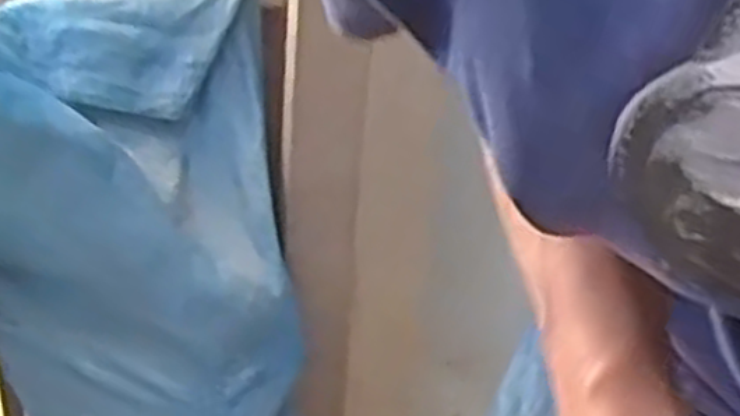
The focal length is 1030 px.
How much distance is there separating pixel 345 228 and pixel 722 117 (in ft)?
3.305

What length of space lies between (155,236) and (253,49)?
0.242 meters

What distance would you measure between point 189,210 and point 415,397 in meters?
0.468

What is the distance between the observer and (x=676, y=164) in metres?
0.246

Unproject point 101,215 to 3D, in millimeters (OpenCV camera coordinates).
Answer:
(-274, 7, 1031)

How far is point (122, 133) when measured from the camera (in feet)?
3.466

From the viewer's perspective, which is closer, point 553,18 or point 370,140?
point 553,18

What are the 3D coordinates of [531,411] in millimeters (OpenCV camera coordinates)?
(90, 115, 593)

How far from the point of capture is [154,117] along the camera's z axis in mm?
1088

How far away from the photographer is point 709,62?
22.2cm

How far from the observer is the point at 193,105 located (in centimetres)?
112.4

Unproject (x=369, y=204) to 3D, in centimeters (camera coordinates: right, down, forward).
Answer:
(-0.3, -0.4, 124.3)

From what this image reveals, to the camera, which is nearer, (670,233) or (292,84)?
(670,233)

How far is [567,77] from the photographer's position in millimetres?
246

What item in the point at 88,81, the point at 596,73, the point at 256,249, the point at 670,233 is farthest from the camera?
the point at 256,249

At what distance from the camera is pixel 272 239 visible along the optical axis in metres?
1.166

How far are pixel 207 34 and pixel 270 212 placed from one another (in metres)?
0.209

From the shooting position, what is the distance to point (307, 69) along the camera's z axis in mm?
1140

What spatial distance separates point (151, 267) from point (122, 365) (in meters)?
0.113

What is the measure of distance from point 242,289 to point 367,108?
25.0 centimetres

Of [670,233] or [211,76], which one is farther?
[211,76]

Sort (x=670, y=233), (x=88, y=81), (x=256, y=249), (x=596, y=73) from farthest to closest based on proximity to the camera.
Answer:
(x=256, y=249), (x=88, y=81), (x=670, y=233), (x=596, y=73)

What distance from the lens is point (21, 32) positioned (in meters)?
1.009
